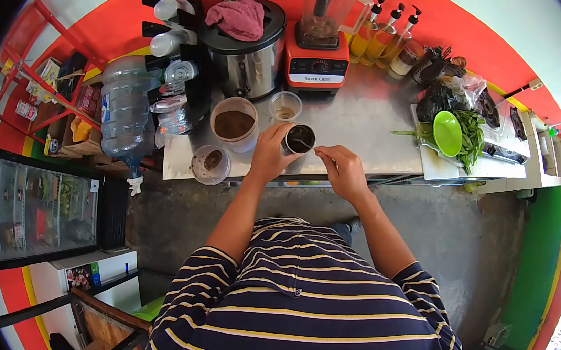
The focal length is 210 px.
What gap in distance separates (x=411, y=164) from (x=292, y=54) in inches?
21.25

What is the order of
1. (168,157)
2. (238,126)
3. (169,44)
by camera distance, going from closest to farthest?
(169,44) < (238,126) < (168,157)

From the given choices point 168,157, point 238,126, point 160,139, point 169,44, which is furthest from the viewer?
point 168,157

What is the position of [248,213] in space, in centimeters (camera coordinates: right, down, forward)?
(-6.8, 8.2, 44.2)

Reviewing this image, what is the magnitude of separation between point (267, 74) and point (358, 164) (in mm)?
402

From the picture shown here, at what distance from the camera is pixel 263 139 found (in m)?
0.493

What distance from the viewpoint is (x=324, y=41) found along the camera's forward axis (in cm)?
49.3

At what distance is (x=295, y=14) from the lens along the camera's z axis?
1.733 feet

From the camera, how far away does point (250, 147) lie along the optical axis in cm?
62.8

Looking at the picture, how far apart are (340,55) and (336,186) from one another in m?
0.388

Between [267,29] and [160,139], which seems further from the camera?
[160,139]

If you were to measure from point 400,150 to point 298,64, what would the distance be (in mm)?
447

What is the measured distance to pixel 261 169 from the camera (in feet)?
1.562

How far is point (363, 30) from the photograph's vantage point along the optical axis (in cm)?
53.8

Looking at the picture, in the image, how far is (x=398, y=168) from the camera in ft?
2.102

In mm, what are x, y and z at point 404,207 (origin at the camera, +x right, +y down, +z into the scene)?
(933, 239, 1380)

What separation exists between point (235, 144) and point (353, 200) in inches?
14.01

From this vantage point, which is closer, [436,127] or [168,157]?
[436,127]

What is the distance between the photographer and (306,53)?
0.523 metres

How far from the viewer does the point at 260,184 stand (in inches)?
18.82

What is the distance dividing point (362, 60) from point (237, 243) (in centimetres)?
75.7

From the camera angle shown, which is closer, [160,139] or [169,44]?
[169,44]

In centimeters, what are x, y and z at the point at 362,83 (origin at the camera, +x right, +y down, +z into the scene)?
(35.6, -41.2, 82.2)
